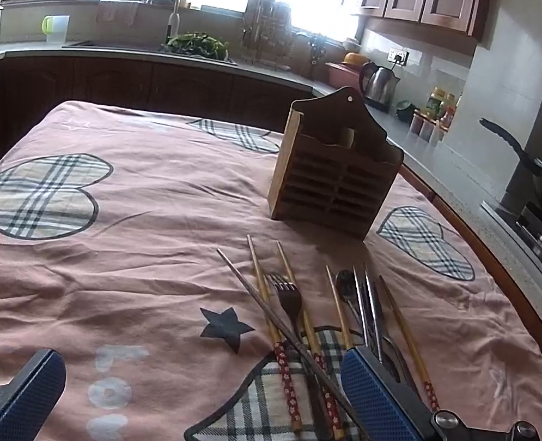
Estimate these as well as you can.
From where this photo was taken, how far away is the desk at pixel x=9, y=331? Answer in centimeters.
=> about 18.0 cm
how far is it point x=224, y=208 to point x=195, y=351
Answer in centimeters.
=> about 21.9 cm
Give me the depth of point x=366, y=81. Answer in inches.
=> about 63.4 in
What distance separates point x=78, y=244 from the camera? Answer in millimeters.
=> about 275 mm
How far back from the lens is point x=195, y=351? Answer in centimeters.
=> about 22.9 cm
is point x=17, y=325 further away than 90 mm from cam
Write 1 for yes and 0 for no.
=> 1
